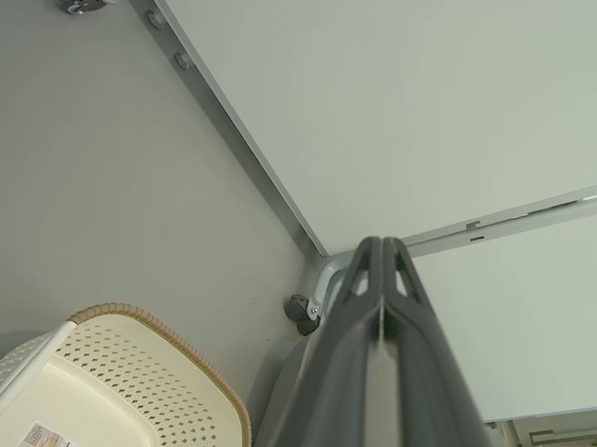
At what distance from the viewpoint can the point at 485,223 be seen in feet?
2.778

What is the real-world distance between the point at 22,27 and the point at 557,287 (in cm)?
123.5

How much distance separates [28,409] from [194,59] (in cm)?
64.2

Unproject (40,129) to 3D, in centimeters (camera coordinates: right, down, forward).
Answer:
(-35.2, -13.0, 57.4)

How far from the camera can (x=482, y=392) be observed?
1254 mm

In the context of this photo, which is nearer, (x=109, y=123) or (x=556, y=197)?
(x=109, y=123)

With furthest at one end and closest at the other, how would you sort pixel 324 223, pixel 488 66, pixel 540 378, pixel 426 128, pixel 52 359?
pixel 540 378, pixel 324 223, pixel 426 128, pixel 488 66, pixel 52 359

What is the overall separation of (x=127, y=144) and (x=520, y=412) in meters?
1.552

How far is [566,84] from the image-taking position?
0.614 m

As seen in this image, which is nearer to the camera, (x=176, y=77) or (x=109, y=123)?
(x=109, y=123)

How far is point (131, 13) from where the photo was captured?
775mm

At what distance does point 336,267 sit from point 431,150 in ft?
1.377

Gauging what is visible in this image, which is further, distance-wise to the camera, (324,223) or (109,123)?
(324,223)

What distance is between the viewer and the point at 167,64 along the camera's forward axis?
81.8cm

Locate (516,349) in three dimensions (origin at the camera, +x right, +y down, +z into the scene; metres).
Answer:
(0.701, 0.413, 1.083)

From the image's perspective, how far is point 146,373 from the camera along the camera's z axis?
0.495 m

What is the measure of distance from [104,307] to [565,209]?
90.0 centimetres

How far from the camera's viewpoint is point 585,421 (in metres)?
3.371

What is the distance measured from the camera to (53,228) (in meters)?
0.552

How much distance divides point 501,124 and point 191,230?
2.124 feet

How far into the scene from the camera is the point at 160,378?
50.3 cm

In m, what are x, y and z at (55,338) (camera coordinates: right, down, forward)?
(-0.207, 0.100, 0.353)

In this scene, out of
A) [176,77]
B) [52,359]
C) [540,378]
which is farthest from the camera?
[540,378]
